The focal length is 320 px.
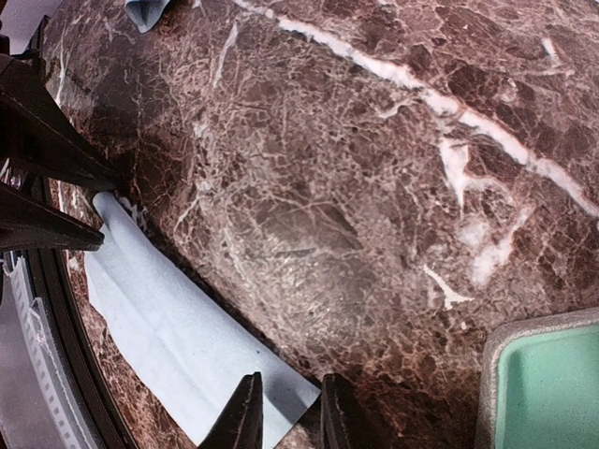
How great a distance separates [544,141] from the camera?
0.236ft

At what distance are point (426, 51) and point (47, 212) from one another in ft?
0.502

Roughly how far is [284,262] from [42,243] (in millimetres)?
115

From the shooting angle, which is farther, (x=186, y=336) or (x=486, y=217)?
(x=186, y=336)

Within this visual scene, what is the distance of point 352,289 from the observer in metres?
0.096

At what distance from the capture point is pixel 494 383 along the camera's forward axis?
60 mm

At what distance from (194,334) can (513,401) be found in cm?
11.5

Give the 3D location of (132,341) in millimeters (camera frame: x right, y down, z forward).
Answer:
(-78, 57, 137)

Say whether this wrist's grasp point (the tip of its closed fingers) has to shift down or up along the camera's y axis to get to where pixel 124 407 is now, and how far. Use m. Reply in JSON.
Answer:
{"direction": "down", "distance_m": 0.051}

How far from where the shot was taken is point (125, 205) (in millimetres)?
148

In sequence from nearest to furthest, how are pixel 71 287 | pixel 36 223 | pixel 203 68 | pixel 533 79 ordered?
pixel 533 79 → pixel 36 223 → pixel 203 68 → pixel 71 287

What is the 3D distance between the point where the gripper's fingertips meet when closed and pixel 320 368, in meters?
0.012

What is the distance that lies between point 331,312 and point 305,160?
0.166 feet

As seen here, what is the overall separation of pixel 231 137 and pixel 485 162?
90 mm

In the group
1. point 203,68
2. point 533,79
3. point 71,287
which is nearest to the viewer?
point 533,79

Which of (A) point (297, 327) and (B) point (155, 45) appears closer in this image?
(A) point (297, 327)

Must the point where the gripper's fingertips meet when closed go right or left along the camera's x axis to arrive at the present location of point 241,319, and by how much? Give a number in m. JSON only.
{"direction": "left", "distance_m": 0.019}

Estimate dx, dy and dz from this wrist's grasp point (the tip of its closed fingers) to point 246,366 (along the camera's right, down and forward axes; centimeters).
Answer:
(-1.6, -0.1, 1.4)

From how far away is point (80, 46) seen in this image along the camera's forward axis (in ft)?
0.678

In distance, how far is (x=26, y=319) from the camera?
208 mm

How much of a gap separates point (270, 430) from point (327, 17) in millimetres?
158

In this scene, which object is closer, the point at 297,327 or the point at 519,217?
the point at 519,217

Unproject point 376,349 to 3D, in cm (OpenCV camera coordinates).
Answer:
(2.6, 3.8, 9.1)

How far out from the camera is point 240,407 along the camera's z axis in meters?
0.072

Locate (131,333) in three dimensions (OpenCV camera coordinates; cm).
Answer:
(-7.8, 5.3, 13.7)

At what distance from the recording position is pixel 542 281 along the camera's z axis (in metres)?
0.071

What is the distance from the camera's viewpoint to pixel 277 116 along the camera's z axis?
0.112 meters
